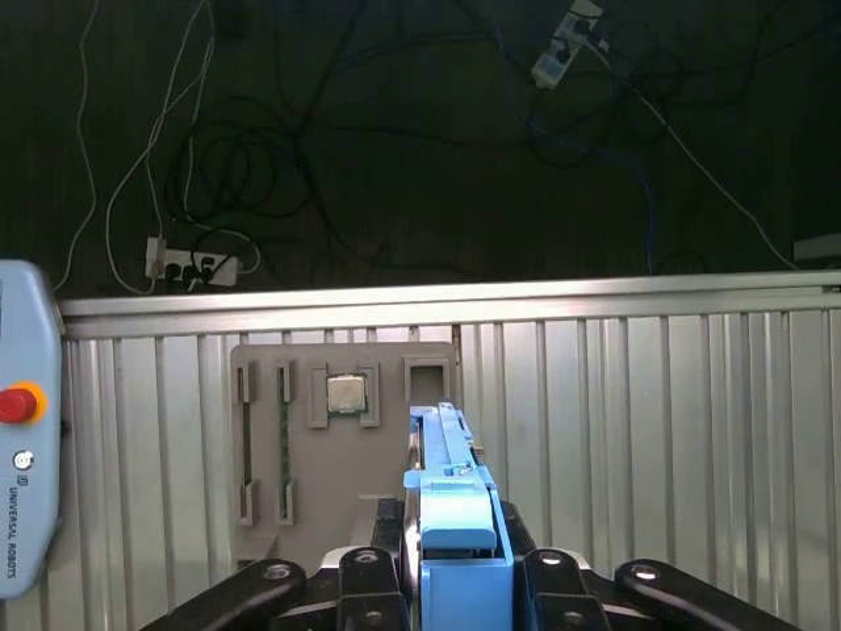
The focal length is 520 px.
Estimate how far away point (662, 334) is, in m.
0.498
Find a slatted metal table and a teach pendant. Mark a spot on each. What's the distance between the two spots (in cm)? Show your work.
Slatted metal table: pixel (630, 420), depth ≈ 49.8 cm
Teach pendant: pixel (20, 447), depth ≈ 44.8 cm
Gap across the image ≈ 55.1 cm
Depth gap = 49.8 - 44.8 = 5.0 cm
Total distance = sqrt(gap across the image^2 + depth gap^2) = sqrt(55.1^2 + 5.0^2) = 55.3 cm
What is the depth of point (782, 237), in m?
1.358
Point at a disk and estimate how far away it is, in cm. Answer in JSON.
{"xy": [452, 492], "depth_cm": 13.3}
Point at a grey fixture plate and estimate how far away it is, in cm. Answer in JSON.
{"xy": [283, 433], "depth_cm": 46.9}
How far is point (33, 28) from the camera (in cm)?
132.1
